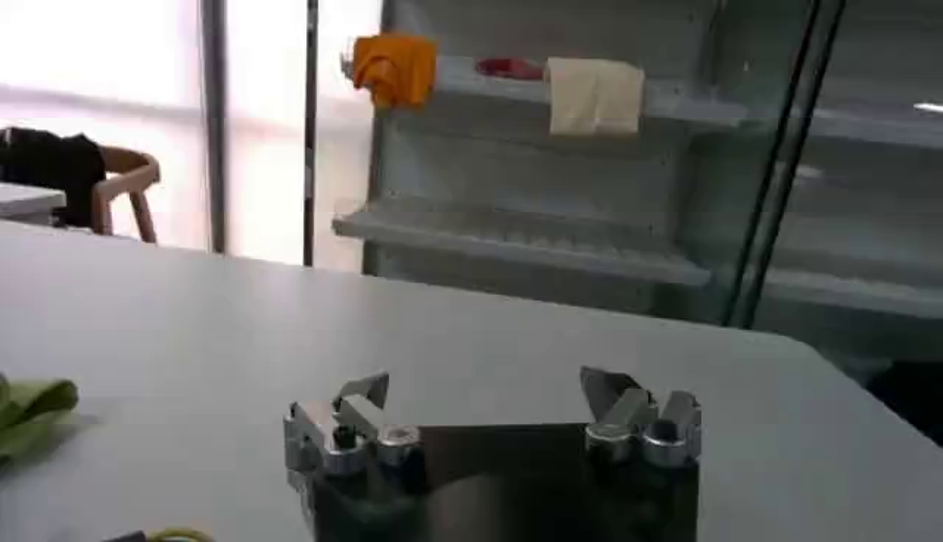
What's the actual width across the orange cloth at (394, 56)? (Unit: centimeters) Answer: 18.3 centimeters
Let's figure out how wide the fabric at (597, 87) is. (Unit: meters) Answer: 0.193 meters
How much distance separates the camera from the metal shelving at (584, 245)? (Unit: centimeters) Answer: 122.0 centimeters
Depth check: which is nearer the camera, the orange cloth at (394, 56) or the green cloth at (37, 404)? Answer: the green cloth
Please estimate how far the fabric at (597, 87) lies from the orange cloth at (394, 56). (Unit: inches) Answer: 17.4 inches
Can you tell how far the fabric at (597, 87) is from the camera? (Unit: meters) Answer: 1.036 meters
